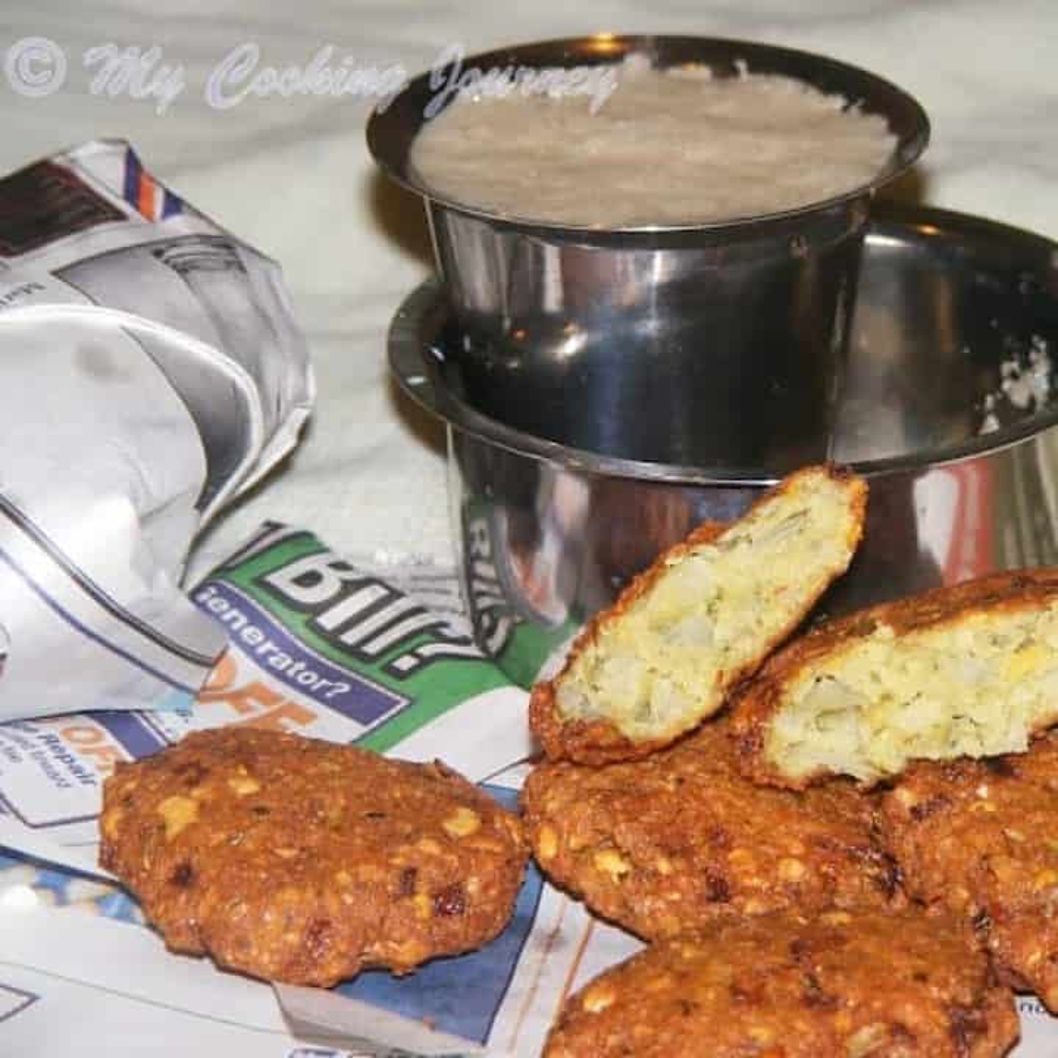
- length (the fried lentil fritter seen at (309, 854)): 58 millimetres
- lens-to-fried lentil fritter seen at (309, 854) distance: 431 millimetres
